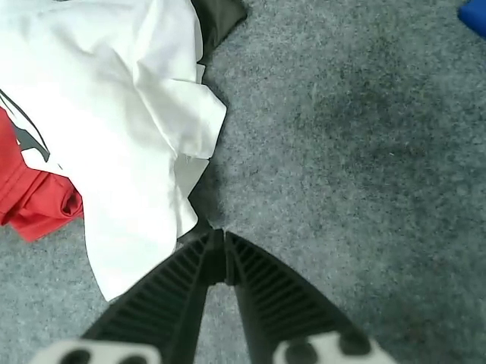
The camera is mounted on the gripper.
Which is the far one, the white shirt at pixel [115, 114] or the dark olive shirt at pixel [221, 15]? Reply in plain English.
In terms of distance to the camera, between the white shirt at pixel [115, 114] and the dark olive shirt at pixel [221, 15] the larger belongs to the dark olive shirt.
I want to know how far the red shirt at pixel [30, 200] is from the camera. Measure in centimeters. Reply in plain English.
The red shirt at pixel [30, 200] is at a depth of 27.6 centimeters.
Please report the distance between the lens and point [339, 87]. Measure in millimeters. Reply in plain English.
In camera coordinates, point [339, 87] has a depth of 259 millimeters.
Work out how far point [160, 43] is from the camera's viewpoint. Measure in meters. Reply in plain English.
From the viewpoint of this photo, point [160, 43] is 0.228 meters away.
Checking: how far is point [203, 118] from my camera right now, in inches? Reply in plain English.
Point [203, 118] has a depth from the camera of 10.0 inches.
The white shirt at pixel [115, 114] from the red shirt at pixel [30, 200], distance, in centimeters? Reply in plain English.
Between the white shirt at pixel [115, 114] and the red shirt at pixel [30, 200], the distance is 12.8 centimeters.
